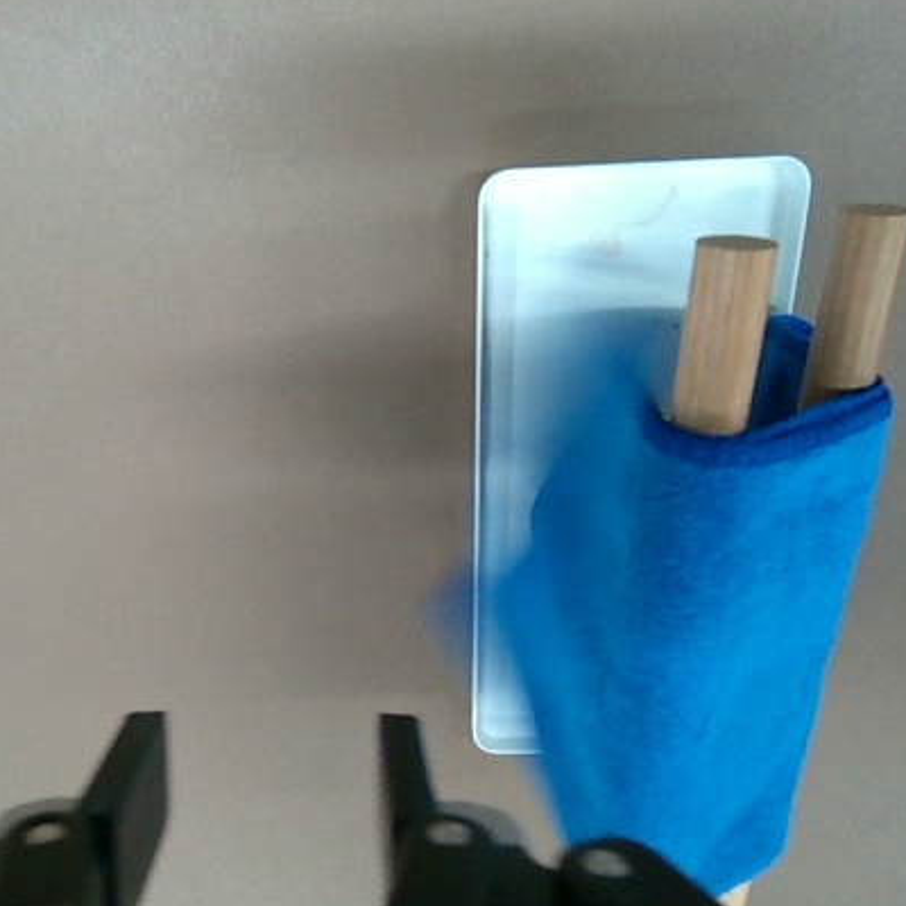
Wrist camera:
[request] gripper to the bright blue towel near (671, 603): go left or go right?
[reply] right
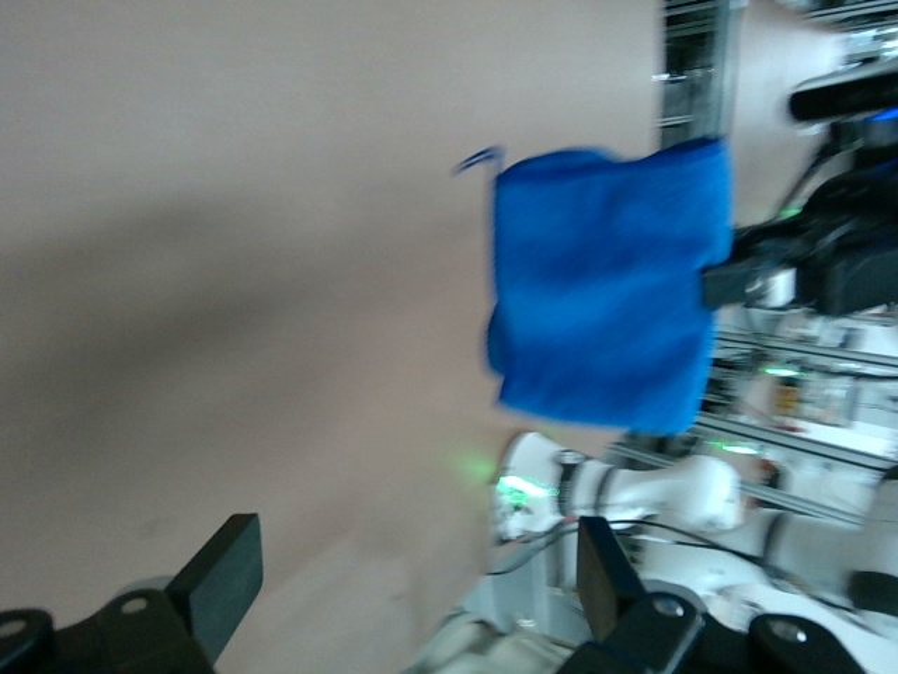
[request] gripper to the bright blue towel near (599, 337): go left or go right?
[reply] right
